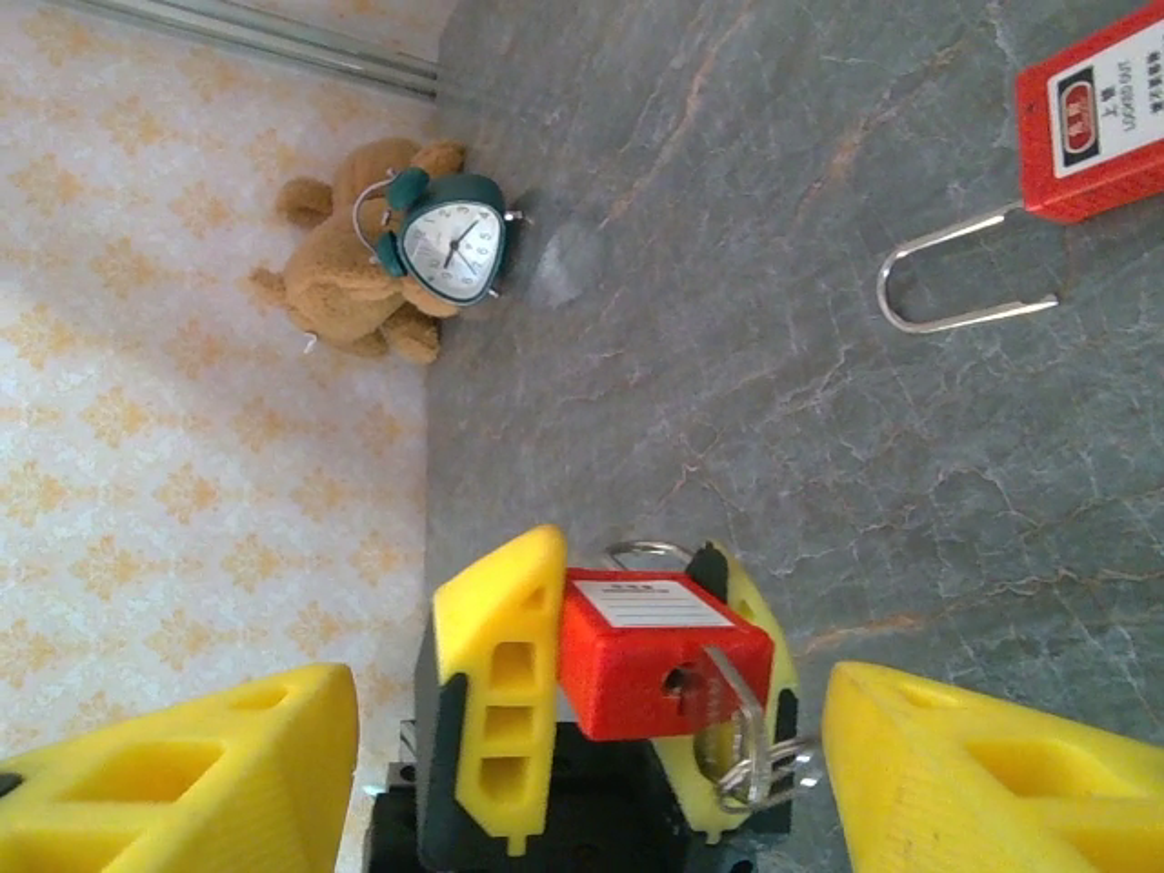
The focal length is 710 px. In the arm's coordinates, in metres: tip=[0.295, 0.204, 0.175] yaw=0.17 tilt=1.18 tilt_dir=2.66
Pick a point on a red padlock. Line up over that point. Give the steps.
Red padlock: pixel (637, 673)
Going straight down, the gripper lands: right of the picture
Error right in the picture ≈ -0.033 m
Error up in the picture ≈ -0.005 m
Picture right, in the arm's axes = (cos(yaw), sin(yaw)) = (cos(0.17), sin(0.17)) = (0.986, 0.169)
Picture up, in the arm's axes = (-sin(yaw), cos(yaw)) = (-0.169, 0.986)
Move = error right × picture right + error up × picture up = -0.033 × (0.986, 0.169) + (-0.005) × (-0.169, 0.986) = (-0.032, -0.011) m
Goal = tip + move = (0.295, 0.204) + (-0.032, -0.011) = (0.263, 0.193) m
Length of the move = √((-0.032)² + (-0.011)²) = 0.034 m
Lined up to begin with (within 0.02 m)? 0.034 ≥ 0.02, so no
